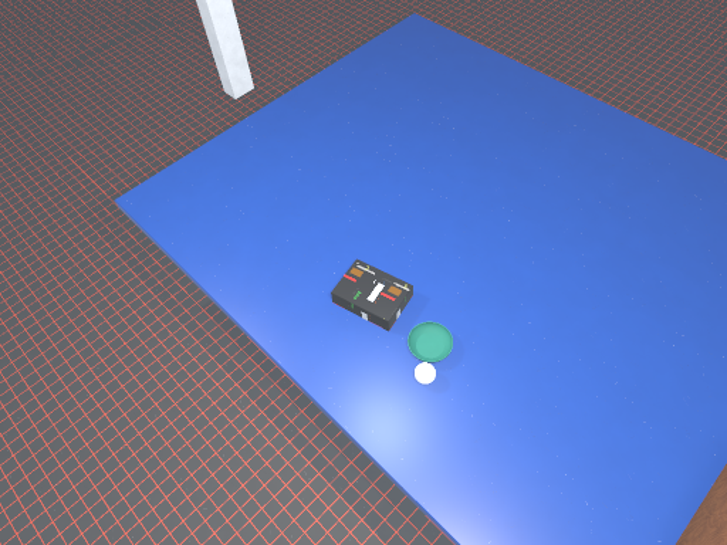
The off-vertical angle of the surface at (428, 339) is 88°.
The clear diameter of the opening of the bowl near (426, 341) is 0.09 meters.
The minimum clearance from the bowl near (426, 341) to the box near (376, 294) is 0.05 meters.
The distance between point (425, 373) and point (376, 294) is 0.21 meters.
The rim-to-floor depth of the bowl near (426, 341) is 0.02 meters.
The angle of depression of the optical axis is 55°.
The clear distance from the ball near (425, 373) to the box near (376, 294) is 0.11 meters.
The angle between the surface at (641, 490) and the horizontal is 0°.
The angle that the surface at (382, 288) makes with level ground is 0°.
